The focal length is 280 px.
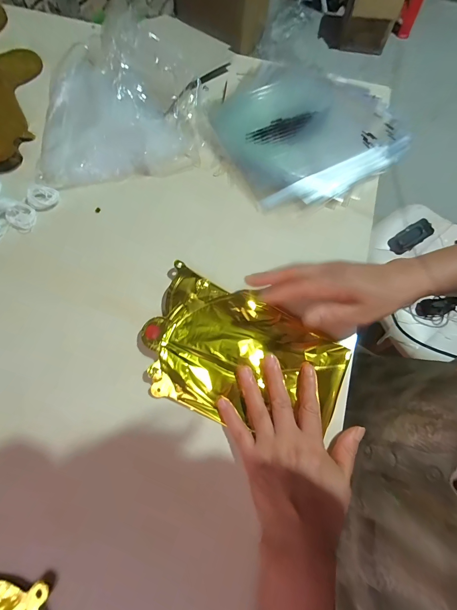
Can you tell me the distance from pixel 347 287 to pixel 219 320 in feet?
0.46

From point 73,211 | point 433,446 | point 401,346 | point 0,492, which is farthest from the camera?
point 401,346

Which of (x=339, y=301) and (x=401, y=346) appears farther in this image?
(x=401, y=346)

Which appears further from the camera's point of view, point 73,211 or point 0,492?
point 73,211

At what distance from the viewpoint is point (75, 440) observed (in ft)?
0.93

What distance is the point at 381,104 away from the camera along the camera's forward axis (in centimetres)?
44.8

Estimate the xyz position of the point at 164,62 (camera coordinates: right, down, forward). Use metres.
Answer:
(-0.094, -0.358, 0.414)

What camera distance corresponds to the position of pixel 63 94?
403 mm

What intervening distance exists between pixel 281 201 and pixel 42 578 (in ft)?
1.53

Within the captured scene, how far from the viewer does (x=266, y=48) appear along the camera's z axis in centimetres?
184.6

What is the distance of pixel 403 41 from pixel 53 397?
2.94m

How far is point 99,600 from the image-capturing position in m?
0.25

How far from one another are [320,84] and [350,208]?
0.24 meters

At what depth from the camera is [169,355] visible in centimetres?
30.3

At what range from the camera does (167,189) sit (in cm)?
40.8

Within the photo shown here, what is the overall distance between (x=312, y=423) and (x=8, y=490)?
30.5cm

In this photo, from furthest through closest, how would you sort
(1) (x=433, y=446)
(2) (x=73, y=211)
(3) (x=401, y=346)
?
(3) (x=401, y=346)
(2) (x=73, y=211)
(1) (x=433, y=446)

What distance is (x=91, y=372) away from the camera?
12.37 inches

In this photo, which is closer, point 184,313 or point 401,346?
point 184,313

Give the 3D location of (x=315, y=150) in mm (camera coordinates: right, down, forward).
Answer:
(128, -227, 414)

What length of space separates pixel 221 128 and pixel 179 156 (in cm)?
7.9

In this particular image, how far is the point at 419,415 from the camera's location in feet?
0.84

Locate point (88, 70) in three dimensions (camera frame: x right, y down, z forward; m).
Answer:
(-0.195, -0.326, 0.391)
